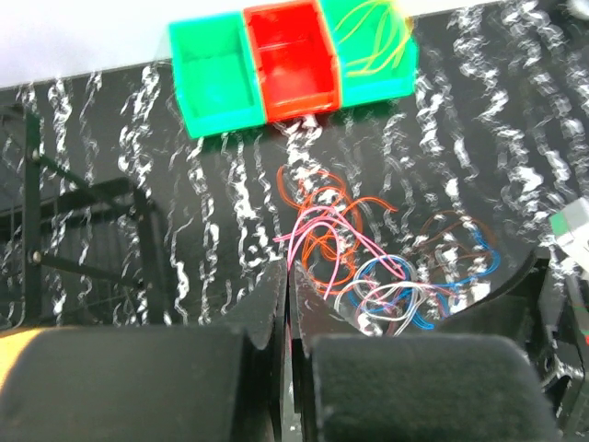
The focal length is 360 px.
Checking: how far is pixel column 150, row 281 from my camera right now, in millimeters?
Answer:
463 millimeters.
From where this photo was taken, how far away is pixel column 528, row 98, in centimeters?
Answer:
60.1 centimeters.
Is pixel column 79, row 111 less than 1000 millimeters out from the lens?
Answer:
Yes.
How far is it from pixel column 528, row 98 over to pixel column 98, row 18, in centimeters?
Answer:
70.4 centimeters.
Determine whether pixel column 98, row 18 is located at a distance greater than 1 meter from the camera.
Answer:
No.
